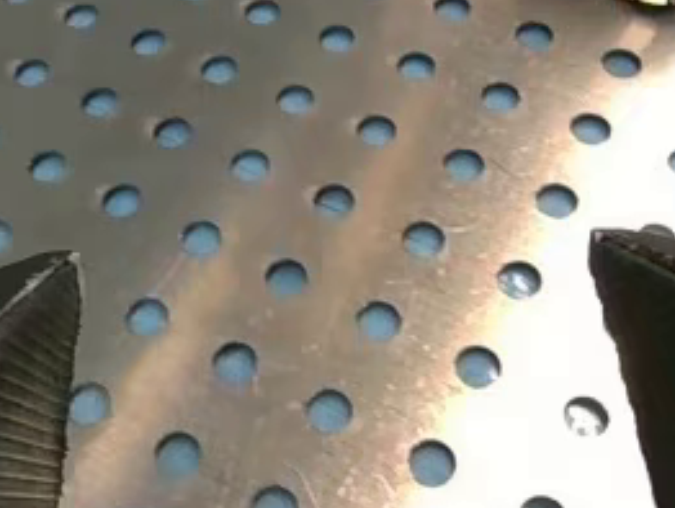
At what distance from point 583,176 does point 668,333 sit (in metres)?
0.107

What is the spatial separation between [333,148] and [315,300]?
0.112 feet

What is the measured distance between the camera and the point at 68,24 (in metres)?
0.225

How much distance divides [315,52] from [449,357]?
0.075 meters

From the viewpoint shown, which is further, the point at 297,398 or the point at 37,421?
the point at 297,398

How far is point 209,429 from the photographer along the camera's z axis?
173mm

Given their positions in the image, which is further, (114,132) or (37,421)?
(114,132)

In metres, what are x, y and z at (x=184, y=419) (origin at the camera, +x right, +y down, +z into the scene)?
(-0.026, 0.028, 0.175)

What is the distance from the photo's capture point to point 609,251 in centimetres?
10.5

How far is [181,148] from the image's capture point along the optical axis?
0.676 feet

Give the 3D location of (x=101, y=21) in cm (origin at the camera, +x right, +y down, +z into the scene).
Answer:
(-5.4, -5.3, 22.4)

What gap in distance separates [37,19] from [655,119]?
13.6 cm

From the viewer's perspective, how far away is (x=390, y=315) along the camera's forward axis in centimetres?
18.3

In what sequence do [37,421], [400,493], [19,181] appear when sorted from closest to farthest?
[37,421]
[400,493]
[19,181]

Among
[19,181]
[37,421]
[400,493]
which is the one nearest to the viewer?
[37,421]

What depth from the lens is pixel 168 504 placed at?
0.545 feet

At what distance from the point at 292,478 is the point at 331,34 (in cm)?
10.0

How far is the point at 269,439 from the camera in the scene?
0.563 feet

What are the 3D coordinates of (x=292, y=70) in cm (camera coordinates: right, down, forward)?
(-1.0, -3.9, 21.3)

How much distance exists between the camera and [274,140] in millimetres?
205

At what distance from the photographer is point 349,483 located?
6.52 inches
